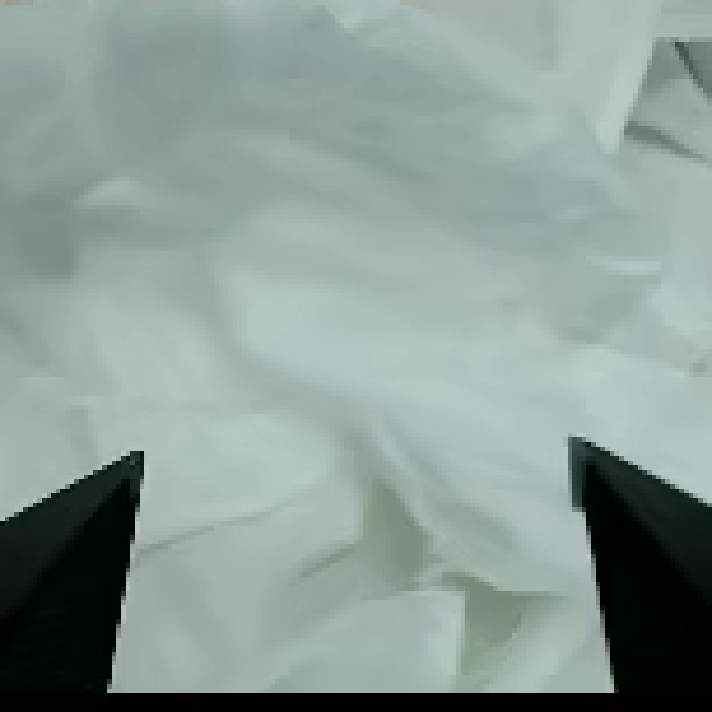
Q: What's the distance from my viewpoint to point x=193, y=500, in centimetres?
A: Around 29.8 cm.
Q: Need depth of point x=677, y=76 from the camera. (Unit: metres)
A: Depth: 0.363 m.
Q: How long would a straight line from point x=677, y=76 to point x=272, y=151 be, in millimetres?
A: 141 mm
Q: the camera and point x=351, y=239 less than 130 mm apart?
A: No
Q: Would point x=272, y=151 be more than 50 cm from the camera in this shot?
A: No
